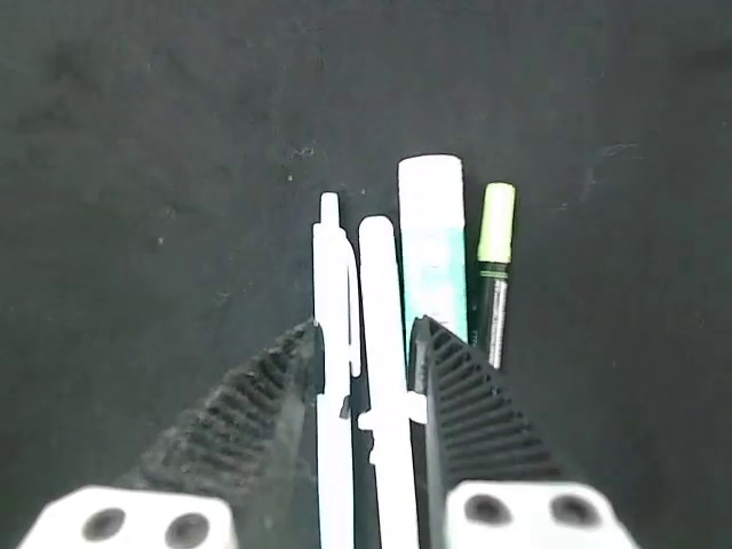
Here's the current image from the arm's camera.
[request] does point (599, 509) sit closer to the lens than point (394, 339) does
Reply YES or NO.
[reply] YES
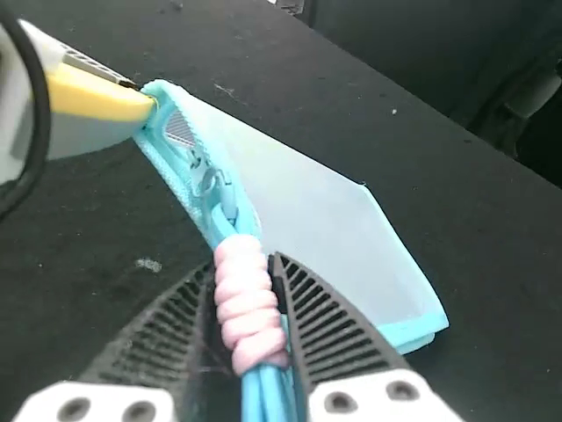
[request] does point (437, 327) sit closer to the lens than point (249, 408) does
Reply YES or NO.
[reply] NO
